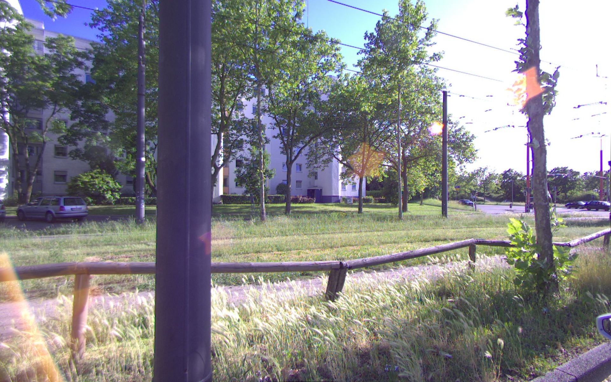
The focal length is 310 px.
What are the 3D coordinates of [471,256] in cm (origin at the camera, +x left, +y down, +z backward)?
(-395, 146, -757)

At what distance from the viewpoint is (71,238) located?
908 centimetres

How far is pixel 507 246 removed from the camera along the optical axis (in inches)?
187

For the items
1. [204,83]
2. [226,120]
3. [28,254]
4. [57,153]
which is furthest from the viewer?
[57,153]

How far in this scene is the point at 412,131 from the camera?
34.3 metres

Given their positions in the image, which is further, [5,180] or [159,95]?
[5,180]

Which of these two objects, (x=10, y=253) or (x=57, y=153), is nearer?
(x=10, y=253)

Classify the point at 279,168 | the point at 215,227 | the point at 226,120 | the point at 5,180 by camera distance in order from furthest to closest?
the point at 279,168, the point at 5,180, the point at 226,120, the point at 215,227

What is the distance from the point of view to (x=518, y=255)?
4653 mm

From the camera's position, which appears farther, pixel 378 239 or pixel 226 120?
pixel 226 120

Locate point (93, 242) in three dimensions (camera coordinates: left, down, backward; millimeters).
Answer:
(6035, 1337, -8818)

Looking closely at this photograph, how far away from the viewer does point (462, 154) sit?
3241 centimetres

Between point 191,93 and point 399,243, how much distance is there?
7971 millimetres

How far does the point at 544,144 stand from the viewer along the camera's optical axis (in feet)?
14.0

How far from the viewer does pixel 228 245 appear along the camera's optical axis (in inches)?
317

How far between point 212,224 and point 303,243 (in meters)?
6.26

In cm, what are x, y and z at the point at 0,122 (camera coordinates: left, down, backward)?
(2605, -578, -2658)

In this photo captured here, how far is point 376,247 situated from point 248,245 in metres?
3.37

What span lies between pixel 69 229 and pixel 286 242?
8325mm

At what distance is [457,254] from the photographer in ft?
24.9

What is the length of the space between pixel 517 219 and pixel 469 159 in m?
32.2

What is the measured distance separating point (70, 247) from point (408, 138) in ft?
100

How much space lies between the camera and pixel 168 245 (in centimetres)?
786
